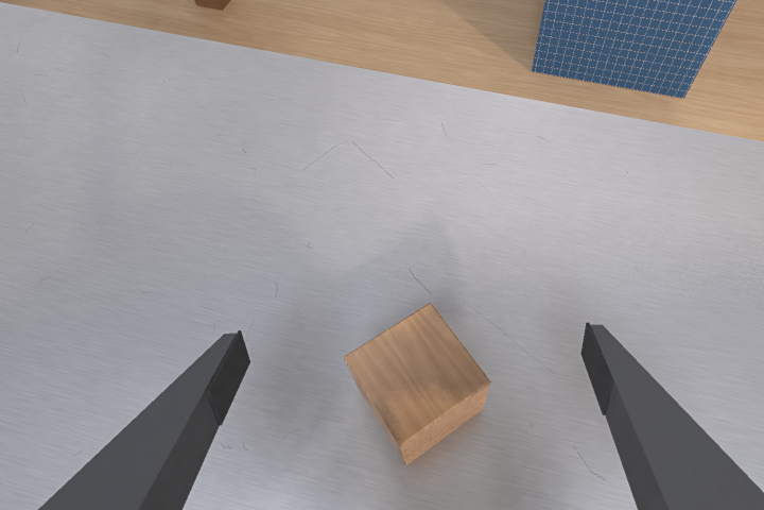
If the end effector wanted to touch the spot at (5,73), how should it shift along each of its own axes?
left by 26.9 cm, up by 3.7 cm, forward by 21.8 cm
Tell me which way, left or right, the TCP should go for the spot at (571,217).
right
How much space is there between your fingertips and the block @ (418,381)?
3.1 cm
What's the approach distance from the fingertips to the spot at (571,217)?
12.0 cm
